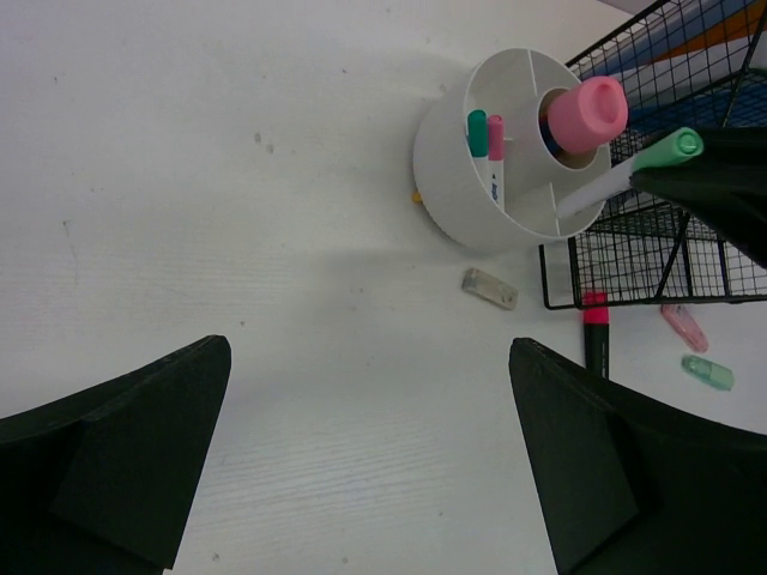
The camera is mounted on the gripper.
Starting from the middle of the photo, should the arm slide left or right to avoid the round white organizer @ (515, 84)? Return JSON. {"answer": "left"}
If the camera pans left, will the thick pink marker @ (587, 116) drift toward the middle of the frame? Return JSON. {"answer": "no"}
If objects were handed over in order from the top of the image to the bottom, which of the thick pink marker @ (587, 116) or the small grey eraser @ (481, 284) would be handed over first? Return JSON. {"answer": "the thick pink marker"}
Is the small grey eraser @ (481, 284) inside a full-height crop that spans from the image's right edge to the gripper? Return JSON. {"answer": "yes"}
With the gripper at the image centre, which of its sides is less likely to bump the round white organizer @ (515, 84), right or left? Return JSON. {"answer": "left"}
